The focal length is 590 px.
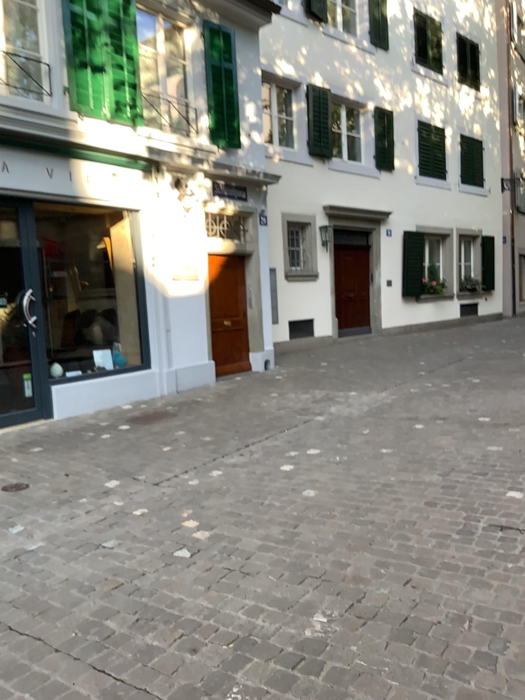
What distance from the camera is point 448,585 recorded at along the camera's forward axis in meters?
2.50

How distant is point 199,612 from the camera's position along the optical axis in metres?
2.43

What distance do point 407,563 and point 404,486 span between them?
1.08 meters

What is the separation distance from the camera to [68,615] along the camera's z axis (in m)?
2.49

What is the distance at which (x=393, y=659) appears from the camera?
2.03 meters

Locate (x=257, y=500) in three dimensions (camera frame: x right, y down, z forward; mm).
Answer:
(-27, 1015, 3766)

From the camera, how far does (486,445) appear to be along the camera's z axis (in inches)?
176

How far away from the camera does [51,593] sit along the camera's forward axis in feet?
8.85

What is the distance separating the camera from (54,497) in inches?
160

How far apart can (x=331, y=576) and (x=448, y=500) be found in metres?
1.15

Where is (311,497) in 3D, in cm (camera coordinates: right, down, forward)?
(32, 99, 373)

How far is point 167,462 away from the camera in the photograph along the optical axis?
15.9ft

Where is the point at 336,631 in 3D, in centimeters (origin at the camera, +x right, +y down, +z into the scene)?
(28, 110, 222)

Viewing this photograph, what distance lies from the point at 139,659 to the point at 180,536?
1.10 m

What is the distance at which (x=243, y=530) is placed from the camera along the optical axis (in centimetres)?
327
